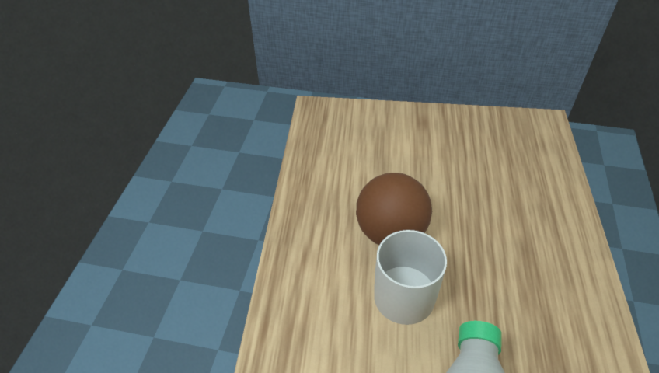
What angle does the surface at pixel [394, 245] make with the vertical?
0 deg

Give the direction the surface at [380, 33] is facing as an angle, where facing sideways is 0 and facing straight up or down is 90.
0 deg

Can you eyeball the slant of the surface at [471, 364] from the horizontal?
35 deg

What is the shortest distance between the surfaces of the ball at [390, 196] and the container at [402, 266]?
0.8 cm

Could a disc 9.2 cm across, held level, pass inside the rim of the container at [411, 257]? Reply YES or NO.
NO

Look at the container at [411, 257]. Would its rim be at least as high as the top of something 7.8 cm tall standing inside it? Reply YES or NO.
NO

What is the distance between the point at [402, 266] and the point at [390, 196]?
6.4 cm

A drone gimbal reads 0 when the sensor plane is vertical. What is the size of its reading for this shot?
48 deg

